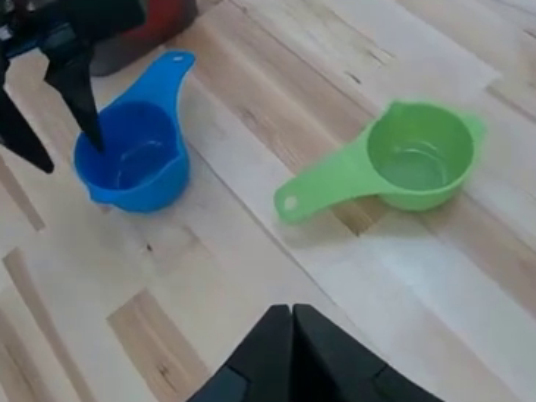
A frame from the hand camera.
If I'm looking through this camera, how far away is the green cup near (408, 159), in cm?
About 35 centimetres.
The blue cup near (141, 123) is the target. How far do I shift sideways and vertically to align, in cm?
Left by 9 centimetres, then up by 1 centimetre.
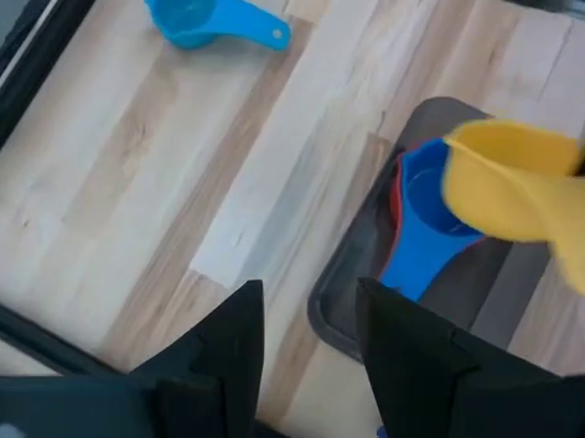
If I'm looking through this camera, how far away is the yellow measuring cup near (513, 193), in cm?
About 19 centimetres.
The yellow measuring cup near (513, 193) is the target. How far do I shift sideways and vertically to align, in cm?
Right by 11 centimetres, then up by 0 centimetres.
